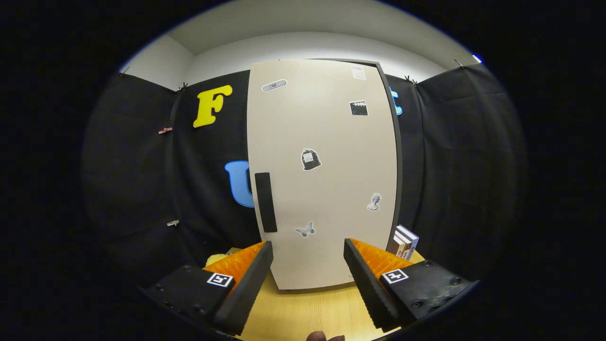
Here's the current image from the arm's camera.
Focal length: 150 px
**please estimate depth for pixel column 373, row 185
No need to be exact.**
The camera is 33 centimeters from pixel column 373, row 185.

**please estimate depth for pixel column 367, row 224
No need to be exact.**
The camera is 35 centimeters from pixel column 367, row 224.

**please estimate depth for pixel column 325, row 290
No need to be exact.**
The camera is 48 centimeters from pixel column 325, row 290.

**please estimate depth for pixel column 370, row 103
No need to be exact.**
The camera is 30 centimeters from pixel column 370, row 103.

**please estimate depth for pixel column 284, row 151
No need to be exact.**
The camera is 31 centimeters from pixel column 284, row 151.

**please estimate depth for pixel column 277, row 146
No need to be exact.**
The camera is 30 centimeters from pixel column 277, row 146.

